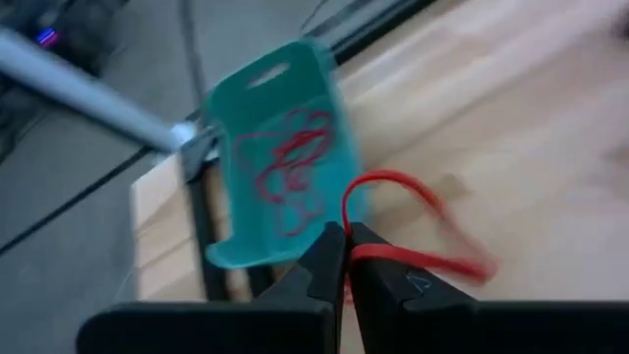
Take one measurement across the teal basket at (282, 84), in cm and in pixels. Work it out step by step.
Physical span ≈ 14.7 cm
Edge pixels: (220, 154), (357, 153)
Span in pixels = √((357 − 220)² + (154 − 153)²) = 137 px
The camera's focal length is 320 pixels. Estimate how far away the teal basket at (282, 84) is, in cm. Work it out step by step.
Distance from the camera = focal length × physical span ÷ span in pixels = 320 × 14.7 ÷ 137 = 34.3 cm
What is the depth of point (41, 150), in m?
2.526
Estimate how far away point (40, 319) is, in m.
1.825
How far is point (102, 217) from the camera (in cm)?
188.9
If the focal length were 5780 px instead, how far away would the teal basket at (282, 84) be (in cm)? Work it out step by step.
Distance from the camera = focal length × physical span ÷ span in pixels = 5780 × 14.7 ÷ 137 = 620.2 cm
